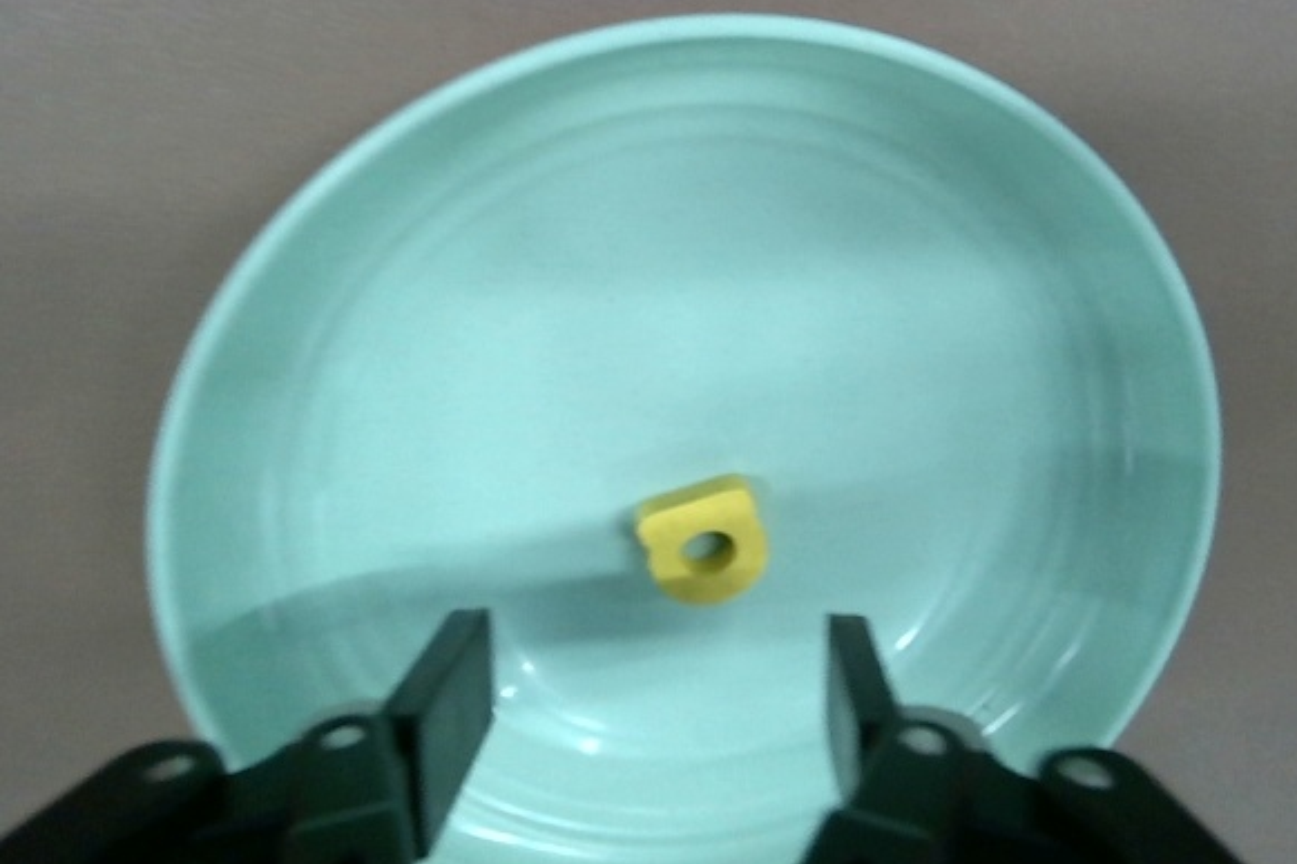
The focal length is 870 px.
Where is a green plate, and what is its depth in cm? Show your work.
Location: (657, 255)
Endpoints: (158, 449), (1218, 439)
Size in the image = sqrt((1218 - 158)^2 + (449 - 439)^2) = 1060 px
Real size ≈ 18.9 cm
Depth = focal length * real size / size in the image = 870 * 18.9 / 1060 = 15.5 cm
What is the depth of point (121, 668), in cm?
17.7
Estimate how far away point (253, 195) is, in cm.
15.3
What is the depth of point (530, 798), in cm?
19.2
